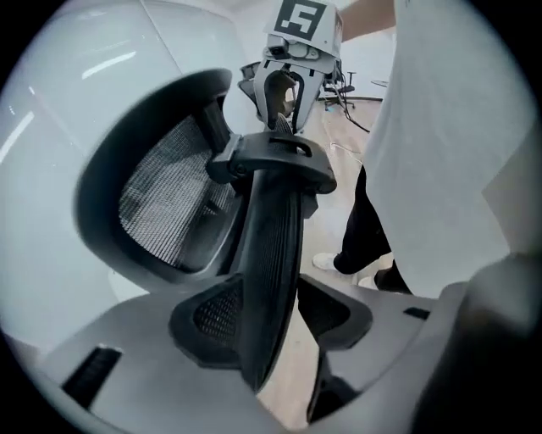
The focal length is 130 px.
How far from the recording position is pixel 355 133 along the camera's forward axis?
1431 mm

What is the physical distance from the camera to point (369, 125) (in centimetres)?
146.9

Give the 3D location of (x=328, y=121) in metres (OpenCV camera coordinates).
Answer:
(0.918, -1.526, 1.699)

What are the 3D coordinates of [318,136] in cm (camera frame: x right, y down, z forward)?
(64.0, -109.9, 153.9)

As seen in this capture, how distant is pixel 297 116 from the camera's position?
0.558 ft

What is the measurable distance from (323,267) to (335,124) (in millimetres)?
2072

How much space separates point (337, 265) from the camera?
0.734m

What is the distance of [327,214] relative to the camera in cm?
98.7

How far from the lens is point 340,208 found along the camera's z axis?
984 millimetres

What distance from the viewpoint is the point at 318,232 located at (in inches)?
36.86

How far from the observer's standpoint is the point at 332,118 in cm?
173.3

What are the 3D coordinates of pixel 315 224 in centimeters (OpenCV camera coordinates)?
(34.7, 6.7, 97.6)

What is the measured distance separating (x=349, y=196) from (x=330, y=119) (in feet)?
5.259

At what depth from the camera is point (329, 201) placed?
1039mm
